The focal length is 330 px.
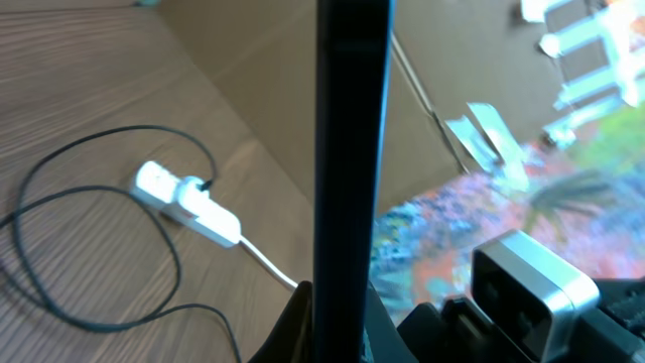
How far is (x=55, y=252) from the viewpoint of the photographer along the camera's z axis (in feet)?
1.182

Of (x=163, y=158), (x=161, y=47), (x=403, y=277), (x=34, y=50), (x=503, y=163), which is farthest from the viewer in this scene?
(x=403, y=277)

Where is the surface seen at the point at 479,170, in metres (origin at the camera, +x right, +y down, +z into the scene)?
(0.462, -0.034, 0.969)

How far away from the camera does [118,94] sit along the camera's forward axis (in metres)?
0.551

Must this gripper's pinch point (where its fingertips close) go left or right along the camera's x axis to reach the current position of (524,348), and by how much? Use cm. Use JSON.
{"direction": "right", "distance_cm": 9.2}

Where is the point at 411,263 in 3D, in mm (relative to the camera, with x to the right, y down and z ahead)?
(313, 289, 1163)

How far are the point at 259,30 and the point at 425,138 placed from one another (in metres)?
0.519

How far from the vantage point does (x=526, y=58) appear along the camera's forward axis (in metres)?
0.799

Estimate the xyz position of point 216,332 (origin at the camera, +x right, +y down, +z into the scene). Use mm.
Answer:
(-162, 227, 492)

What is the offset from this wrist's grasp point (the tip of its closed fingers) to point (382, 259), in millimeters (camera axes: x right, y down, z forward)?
(210, 240, 1065)

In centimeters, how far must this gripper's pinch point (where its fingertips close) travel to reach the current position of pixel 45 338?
37.1

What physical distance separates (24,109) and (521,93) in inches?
39.26

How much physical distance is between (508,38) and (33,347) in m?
0.994

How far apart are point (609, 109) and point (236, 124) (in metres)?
0.981

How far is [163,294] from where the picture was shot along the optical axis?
448mm

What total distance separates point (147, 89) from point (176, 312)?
1.369 feet

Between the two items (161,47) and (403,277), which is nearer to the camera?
(161,47)

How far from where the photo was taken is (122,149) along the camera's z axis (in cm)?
50.3

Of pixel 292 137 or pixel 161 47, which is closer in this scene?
pixel 161 47

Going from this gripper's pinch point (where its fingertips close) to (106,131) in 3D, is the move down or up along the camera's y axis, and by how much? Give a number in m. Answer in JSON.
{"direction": "up", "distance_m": 0.110}

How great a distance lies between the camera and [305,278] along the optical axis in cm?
78.8

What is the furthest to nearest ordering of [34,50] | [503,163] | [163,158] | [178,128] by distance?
1. [503,163]
2. [178,128]
3. [163,158]
4. [34,50]

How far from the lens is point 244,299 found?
1.895 ft

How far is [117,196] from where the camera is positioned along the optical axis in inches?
18.07

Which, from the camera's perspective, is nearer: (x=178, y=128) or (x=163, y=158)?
(x=163, y=158)

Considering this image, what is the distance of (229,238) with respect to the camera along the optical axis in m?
0.584

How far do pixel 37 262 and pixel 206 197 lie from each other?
227 millimetres
